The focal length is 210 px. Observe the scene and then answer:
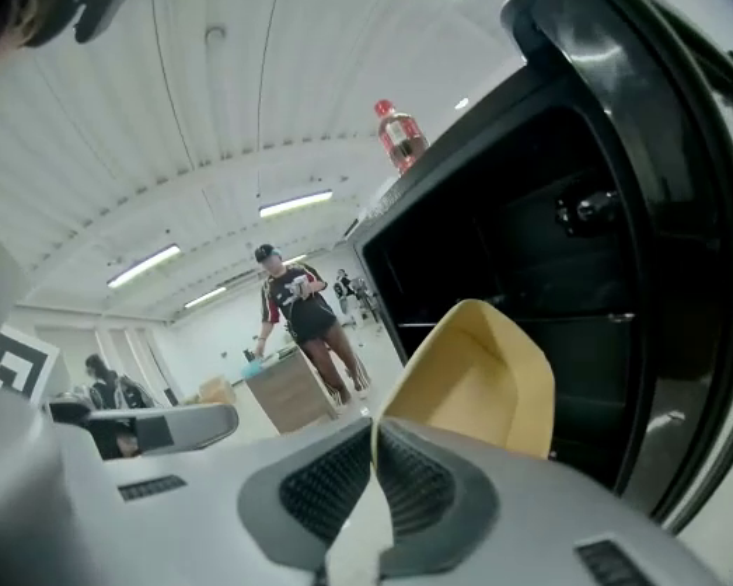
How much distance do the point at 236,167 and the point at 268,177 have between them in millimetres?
653

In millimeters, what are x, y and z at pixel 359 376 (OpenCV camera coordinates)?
(-69, 777, 1878)

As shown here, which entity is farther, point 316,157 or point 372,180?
point 372,180

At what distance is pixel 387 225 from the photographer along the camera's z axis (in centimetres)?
26.5

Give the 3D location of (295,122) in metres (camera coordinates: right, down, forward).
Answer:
(-0.751, -1.791, 1.875)

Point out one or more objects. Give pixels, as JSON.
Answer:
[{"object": "fridge door", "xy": [707, 237]}, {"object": "container", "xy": [477, 377]}]

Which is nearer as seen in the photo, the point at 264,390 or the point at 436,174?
the point at 436,174

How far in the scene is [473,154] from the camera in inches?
5.59

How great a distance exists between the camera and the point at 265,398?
1318mm

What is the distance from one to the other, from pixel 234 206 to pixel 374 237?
3.266 meters

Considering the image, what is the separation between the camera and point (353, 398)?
1.888 meters

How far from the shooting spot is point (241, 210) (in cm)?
289.6

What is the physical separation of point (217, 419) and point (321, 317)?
5.538 ft

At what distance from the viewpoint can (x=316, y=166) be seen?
2800 mm

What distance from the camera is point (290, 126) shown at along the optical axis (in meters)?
1.903

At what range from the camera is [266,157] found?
2058 millimetres

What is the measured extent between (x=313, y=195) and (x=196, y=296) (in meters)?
3.568

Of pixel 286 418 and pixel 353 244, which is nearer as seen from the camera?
pixel 353 244
